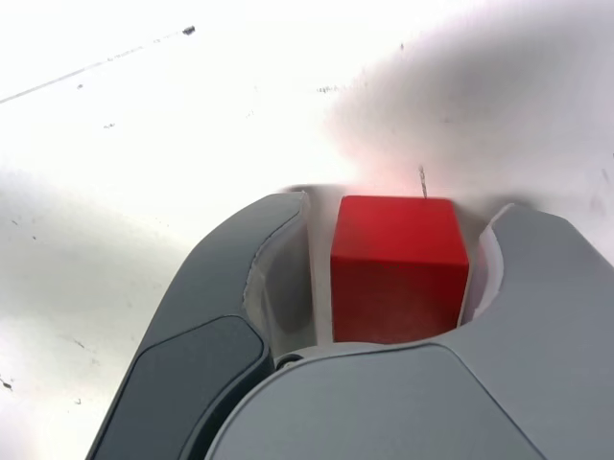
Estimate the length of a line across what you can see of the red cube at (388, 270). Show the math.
Actual span ≈ 3.9 cm
Opposite edges: (331, 270), (467, 270)
Apparent span = 467 − 331 = 136 px
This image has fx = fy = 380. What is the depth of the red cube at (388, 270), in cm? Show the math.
Distance = focal length × actual span / apparent span = 380 × 3.9 / 136 = 10.9 cm
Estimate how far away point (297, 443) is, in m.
0.05
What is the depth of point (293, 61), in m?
0.12
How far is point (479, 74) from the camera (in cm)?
11.3
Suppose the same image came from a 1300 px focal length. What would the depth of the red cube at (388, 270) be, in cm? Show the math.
Distance = focal length × actual span / apparent span = 1300 × 3.9 / 136 = 37.3 cm
